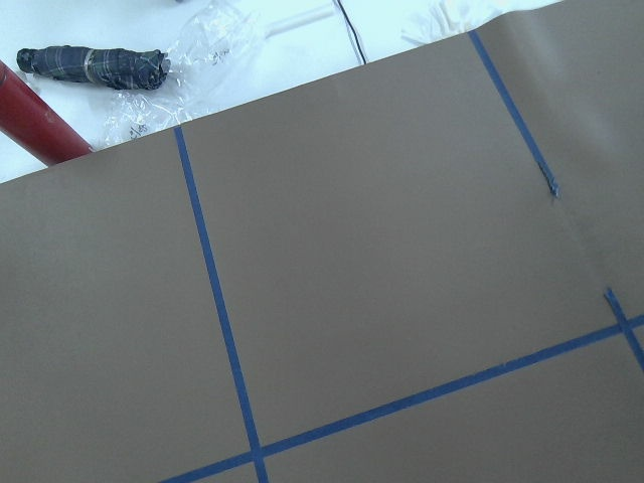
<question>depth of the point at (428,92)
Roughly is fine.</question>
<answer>59 centimetres</answer>
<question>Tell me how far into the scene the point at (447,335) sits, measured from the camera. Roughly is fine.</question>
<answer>50 centimetres</answer>
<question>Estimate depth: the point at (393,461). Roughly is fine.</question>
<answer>46 centimetres</answer>
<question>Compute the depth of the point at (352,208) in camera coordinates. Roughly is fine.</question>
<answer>55 centimetres</answer>
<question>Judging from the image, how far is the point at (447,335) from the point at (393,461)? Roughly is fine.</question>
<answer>14 centimetres</answer>
